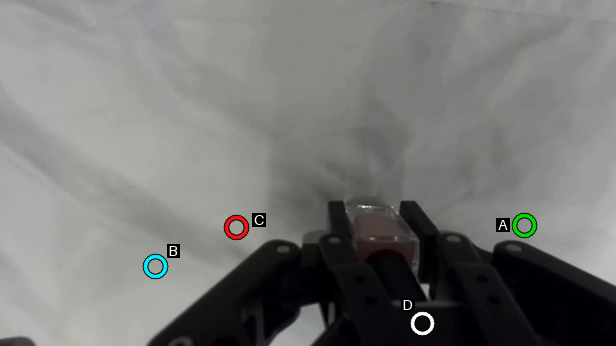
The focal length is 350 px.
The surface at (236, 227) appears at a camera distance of 185 mm.
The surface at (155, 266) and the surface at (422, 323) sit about 151 mm from each other.
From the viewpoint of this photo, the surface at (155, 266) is 190 mm away.
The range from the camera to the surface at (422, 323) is 89 mm.
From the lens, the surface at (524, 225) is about 193 mm away.
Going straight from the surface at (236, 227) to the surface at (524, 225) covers 156 mm.
